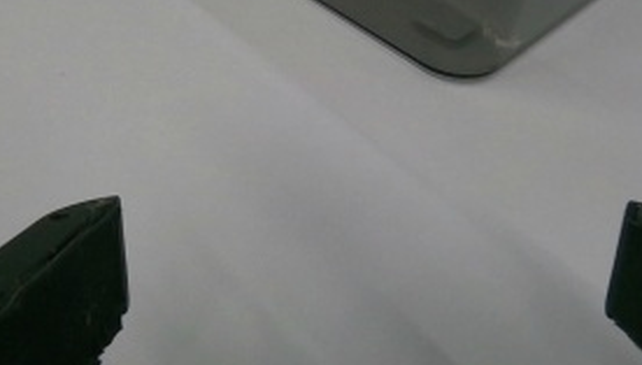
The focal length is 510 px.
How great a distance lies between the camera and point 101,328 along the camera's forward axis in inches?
3.01

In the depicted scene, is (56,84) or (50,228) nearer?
(50,228)

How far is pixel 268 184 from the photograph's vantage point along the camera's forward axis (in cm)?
15.5

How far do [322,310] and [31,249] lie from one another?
0.258ft

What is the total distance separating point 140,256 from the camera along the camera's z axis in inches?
5.44

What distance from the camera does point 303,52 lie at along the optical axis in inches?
7.72

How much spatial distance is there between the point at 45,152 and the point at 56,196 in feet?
0.065

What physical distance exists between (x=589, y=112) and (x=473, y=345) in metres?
0.104

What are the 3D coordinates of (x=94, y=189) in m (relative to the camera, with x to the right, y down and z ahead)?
(-0.068, 0.002, 0.152)

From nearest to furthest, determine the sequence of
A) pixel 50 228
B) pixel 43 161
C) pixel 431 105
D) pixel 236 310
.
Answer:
pixel 50 228, pixel 236 310, pixel 43 161, pixel 431 105

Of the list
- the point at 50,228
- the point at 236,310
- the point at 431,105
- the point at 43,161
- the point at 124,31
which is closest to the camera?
the point at 50,228

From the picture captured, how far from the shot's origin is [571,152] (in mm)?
169

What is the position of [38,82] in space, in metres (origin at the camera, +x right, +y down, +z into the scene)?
(-0.102, -0.036, 0.180)

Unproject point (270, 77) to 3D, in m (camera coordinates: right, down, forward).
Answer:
(-0.018, -0.039, 0.186)

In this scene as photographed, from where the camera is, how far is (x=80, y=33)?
199mm

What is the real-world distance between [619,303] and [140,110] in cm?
15.0

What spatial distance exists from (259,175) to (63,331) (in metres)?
0.094

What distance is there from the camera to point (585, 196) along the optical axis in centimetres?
15.8

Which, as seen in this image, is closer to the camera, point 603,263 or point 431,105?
point 603,263

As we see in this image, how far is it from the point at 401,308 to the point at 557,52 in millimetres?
134

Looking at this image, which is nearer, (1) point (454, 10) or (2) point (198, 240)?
(2) point (198, 240)

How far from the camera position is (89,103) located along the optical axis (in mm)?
175

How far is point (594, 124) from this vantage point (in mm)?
178
